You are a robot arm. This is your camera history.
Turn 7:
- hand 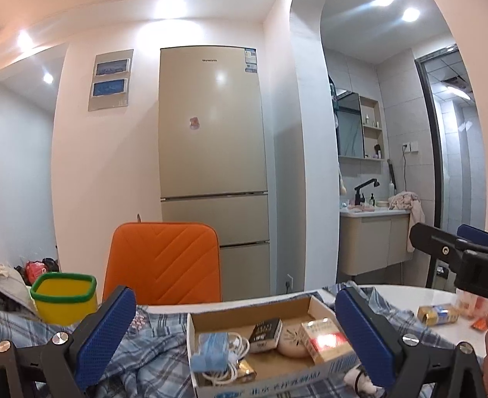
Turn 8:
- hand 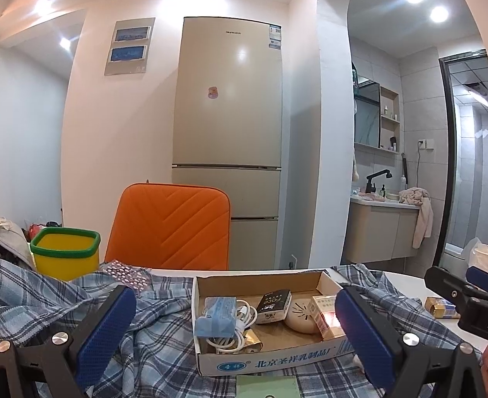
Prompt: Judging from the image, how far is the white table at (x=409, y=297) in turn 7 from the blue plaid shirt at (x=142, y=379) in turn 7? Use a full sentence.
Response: The Euclidean distance from the white table at (x=409, y=297) in turn 7 to the blue plaid shirt at (x=142, y=379) in turn 7 measures 57.6 cm.

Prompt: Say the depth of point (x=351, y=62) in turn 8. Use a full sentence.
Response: The image puts point (x=351, y=62) in turn 8 at a depth of 123.1 cm.

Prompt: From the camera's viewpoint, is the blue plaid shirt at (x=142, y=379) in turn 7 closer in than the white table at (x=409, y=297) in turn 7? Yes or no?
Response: yes

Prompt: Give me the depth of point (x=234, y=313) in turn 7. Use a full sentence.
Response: The image puts point (x=234, y=313) in turn 7 at a depth of 39.1 cm.

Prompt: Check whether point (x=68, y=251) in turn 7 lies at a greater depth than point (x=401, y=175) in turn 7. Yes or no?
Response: no

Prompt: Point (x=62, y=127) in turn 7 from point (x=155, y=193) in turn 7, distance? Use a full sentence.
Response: The distance of point (x=62, y=127) in turn 7 from point (x=155, y=193) in turn 7 is about 93.5 cm.

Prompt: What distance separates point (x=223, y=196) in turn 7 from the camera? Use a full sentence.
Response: The camera's distance to point (x=223, y=196) in turn 7 comes out to 112.7 cm.

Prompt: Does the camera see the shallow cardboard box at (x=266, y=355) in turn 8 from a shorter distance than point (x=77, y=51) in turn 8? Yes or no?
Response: yes

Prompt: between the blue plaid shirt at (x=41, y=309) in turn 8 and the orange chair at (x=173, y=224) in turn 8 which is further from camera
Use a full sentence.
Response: Between the blue plaid shirt at (x=41, y=309) in turn 8 and the orange chair at (x=173, y=224) in turn 8, the greater distance from the camera belongs to the orange chair.

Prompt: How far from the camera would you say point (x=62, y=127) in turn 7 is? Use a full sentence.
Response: Point (x=62, y=127) in turn 7 sits 134.1 cm from the camera.

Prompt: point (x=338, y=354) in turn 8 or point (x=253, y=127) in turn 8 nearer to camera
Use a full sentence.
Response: Point (x=338, y=354) in turn 8 and point (x=253, y=127) in turn 8 differ in depth, and the closer of them is point (x=338, y=354) in turn 8.

